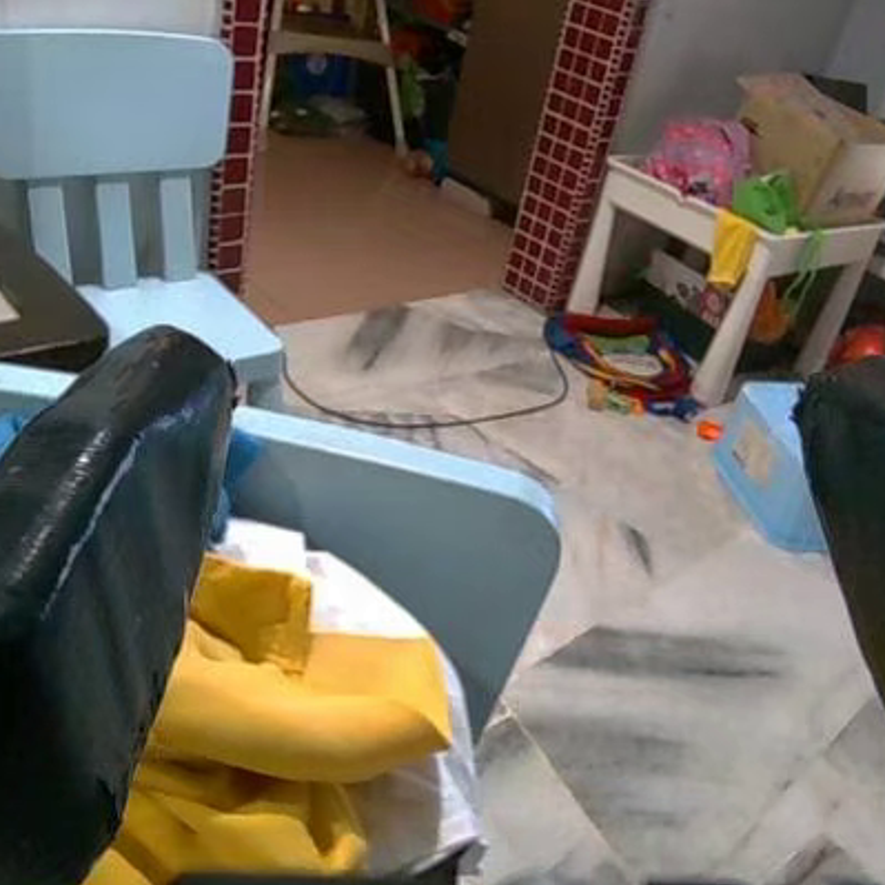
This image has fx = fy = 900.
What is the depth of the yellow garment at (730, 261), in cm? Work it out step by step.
Real span ≈ 14.3 cm
Edge pixels: (726, 287), (738, 215)
Span in the image = √((738 − 726)² + (287 − 215)²) = 73 px
Depth = focal length × real span ÷ span in the image = 900 × 14.3 ÷ 73 = 176.3 cm
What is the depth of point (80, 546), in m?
0.063
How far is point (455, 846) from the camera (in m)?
0.301
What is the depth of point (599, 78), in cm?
188.9
